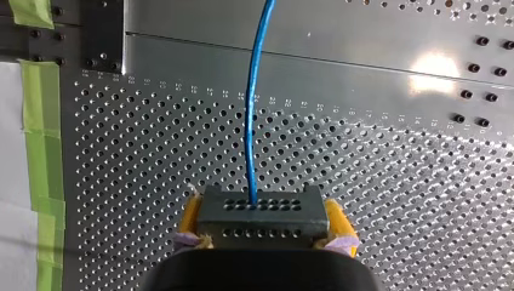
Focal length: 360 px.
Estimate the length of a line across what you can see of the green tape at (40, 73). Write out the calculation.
True span ≈ 4.8 cm
Opposite edges: (29, 176), (62, 174)
Span in pixels = √((62 − 29)² + (176 − 174)²) = 33 px
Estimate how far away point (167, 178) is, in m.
0.498
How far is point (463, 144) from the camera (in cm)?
45.5
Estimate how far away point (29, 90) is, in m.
0.474
